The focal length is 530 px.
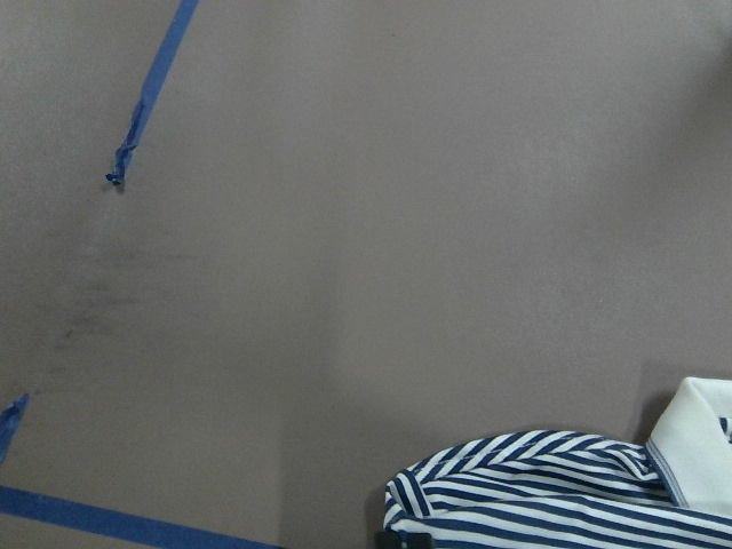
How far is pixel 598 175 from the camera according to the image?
0.30m

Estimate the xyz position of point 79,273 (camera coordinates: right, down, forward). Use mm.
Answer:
(-137, -2, 253)

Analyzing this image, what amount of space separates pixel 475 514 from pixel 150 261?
0.19 metres

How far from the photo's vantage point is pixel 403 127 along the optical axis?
0.30 m

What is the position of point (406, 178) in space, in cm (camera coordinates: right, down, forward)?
(2.2, -5.3, 28.8)

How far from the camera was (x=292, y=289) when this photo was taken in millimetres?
261

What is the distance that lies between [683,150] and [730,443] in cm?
16.7

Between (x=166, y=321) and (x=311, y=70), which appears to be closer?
(x=166, y=321)

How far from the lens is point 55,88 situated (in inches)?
11.25

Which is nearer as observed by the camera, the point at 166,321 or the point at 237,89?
the point at 166,321

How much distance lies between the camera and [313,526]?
0.746ft

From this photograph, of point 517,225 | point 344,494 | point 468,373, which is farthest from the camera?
point 517,225

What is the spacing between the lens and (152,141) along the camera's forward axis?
281 mm

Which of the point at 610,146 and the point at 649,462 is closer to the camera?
the point at 649,462

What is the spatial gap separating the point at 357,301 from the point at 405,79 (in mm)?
139

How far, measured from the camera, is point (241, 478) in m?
0.23

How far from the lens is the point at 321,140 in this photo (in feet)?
0.95

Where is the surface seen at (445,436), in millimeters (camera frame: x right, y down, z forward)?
(36, 73, 245)

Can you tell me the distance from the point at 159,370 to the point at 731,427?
10.62 inches

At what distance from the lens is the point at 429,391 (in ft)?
0.82

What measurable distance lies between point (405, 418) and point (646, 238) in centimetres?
16.6

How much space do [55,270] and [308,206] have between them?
0.410 feet

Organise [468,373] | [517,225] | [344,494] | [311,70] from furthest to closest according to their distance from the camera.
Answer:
[311,70], [517,225], [468,373], [344,494]
